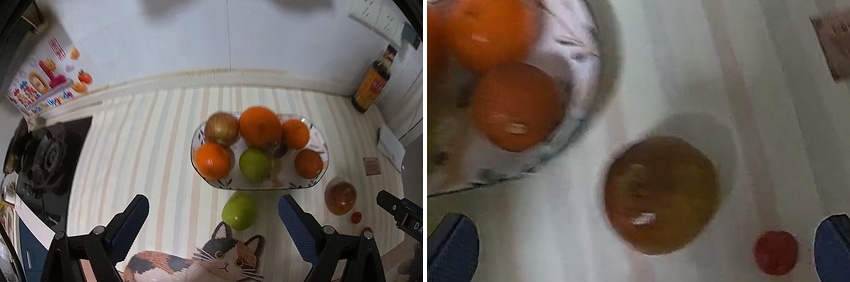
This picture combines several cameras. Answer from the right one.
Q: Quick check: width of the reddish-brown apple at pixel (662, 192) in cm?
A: 6.0 centimetres
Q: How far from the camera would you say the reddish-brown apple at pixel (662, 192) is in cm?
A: 20.8 centimetres
